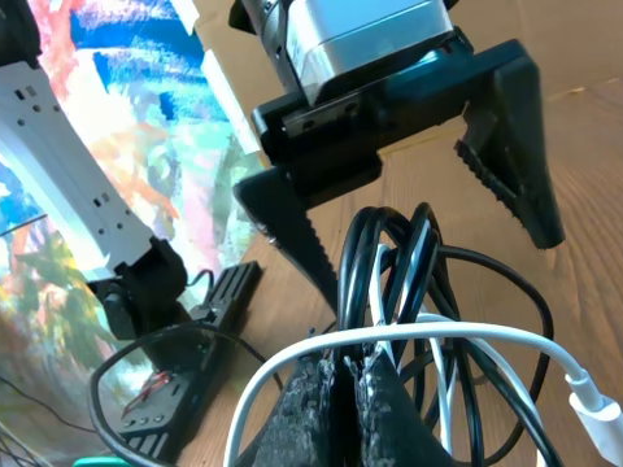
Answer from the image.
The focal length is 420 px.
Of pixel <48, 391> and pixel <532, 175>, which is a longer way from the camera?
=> pixel <48, 391>
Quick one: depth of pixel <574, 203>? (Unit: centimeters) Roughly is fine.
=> 49 cm
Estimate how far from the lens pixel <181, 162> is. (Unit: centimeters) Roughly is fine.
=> 103 cm
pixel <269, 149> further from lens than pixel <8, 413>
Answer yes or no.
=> no
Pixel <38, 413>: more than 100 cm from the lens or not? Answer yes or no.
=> yes
